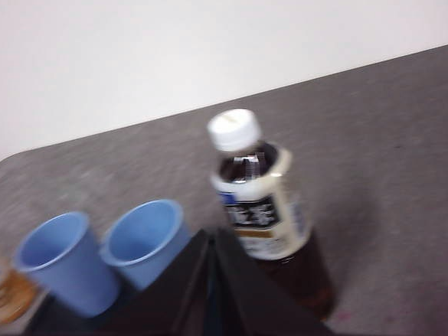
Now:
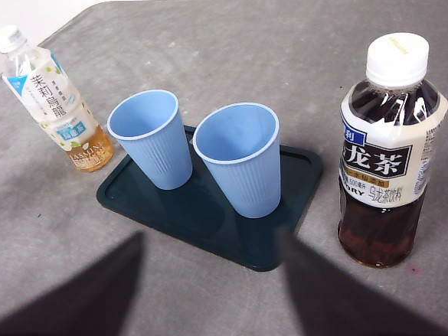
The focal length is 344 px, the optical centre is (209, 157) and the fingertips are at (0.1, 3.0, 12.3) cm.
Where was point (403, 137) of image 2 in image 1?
[262, 187]
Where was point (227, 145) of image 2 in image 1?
[140, 246]
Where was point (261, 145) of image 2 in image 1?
[169, 232]
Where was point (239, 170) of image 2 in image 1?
[152, 263]
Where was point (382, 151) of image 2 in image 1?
[253, 204]
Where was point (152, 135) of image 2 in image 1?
[65, 255]
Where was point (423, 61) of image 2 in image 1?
[250, 125]
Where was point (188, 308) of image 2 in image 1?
out of view
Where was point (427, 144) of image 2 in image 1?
[285, 188]
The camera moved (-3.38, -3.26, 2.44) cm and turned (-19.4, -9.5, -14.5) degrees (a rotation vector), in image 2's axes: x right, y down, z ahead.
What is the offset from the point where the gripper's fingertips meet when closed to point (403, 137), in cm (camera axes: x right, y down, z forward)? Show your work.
In image 1: (262, 187)
Lens distortion: small
Corrected for the turn = (262, 187) rotated by (19.4, 9.5, 14.5) degrees = (330, 89)
Shift in x = 330 - 403 = -73 px
Pixels from centre = 330 - 209 = 121 px
Depth = (focal length * move right - pixels from centre * move ahead) / shift = (344 * (-3.38) - 121 * 2.44) / (-73) = (-1162.72 - 295.24) / (-73) = -1457.96 / (-73) = 20.0 cm
Right of the camera = (x - centre x) * depth / focal length = (403 - 209) * 20.0 / 344 = 11.3 cm
Down from the camera = (y - centre y) * depth / focal length = (137 - 157) * 20.0 / 344 = -1.2 cm
Offset = (right, down, depth) - fingertips = (11.3, -1.2, 20.0) - (0.1, 3.0, 12.3) = (11.2, -4.2, 7.7) cm
Would closing now pinch that exact spot? no
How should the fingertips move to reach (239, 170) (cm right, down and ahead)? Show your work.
In image 1: (152, 263)
Lens distortion: small
Corrected for the turn = (152, 263) rotated by (19.4, 9.5, 14.5) degrees = (202, 134)
Shift in x = 202 - 239 = -37 px
Pixels from centre = 202 - 209 = -7 px
Depth = (focal length * move right - pixels from centre * move ahead) / shift = (344 * (-3.38) - (-7) * 2.44) / (-37) = (-1162.72 - (-17.08)) / (-37) = -1145.64 / (-37) = 31.0 cm
Right of the camera = (x - centre x) * depth / focal length = (239 - 209) * 31.0 / 344 = 2.7 cm
Down from the camera = (y - centre y) * depth / focal length = (170 - 157) * 31.0 / 344 = 1.2 cm
Offset = (right, down, depth) - fingertips = (2.7, 1.2, 31.0) - (0.1, 3.0, 12.3) = (2.6, -1.8, 18.7) cm
Would closing now pinch that exact spot? no
